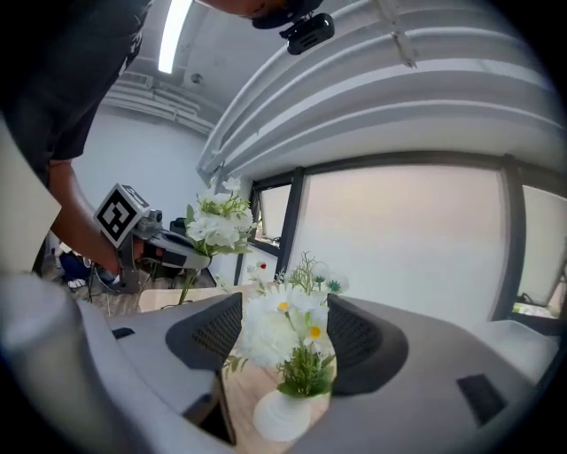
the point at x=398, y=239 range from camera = 25.7 inches
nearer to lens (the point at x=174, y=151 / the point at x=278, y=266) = The point at x=278, y=266
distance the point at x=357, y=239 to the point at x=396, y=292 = 16.4 inches
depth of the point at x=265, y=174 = 59.4 inches
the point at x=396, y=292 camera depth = 24.1 inches
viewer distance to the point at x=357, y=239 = 33.0 inches
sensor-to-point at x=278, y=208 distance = 60.1 inches
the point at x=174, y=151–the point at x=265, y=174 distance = 69.2 inches
